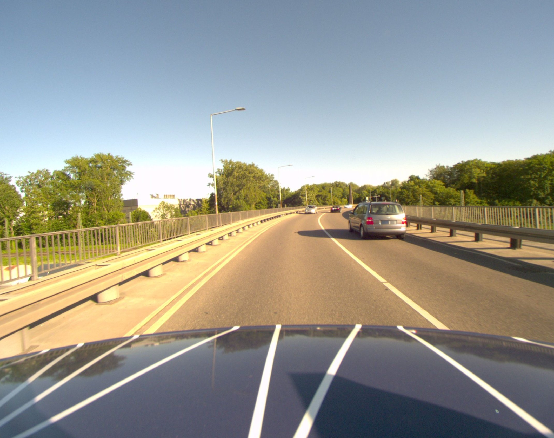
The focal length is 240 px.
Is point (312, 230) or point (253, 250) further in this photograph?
point (312, 230)

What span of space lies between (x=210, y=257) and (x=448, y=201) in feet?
308

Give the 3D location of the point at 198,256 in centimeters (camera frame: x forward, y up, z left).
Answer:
(760, -118, 250)

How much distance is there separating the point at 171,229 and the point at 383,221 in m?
9.06

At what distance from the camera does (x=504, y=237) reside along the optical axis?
22.0 feet

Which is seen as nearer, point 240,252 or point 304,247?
point 240,252

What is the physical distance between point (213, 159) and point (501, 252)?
16.4 m

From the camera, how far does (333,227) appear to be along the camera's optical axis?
55.1 ft

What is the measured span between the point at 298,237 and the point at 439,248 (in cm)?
580

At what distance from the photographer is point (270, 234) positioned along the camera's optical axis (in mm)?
13542

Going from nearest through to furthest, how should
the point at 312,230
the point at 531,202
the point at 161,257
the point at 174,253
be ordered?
1. the point at 161,257
2. the point at 174,253
3. the point at 312,230
4. the point at 531,202

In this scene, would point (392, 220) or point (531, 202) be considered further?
point (531, 202)

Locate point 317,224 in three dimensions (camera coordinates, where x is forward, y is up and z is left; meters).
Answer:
(18.41, -0.42, -3.15)

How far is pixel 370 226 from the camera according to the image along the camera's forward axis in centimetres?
861

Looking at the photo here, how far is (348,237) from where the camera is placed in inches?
455

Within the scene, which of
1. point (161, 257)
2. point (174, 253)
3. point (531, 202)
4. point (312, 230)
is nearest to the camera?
point (161, 257)

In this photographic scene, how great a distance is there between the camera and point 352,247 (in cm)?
896

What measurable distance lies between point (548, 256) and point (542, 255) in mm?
154

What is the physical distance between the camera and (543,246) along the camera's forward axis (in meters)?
5.66

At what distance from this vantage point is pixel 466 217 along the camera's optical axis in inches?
486

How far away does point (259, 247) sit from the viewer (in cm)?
961

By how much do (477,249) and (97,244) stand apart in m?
11.7

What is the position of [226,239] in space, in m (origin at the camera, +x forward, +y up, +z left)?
(10.25, -0.87, 2.19)
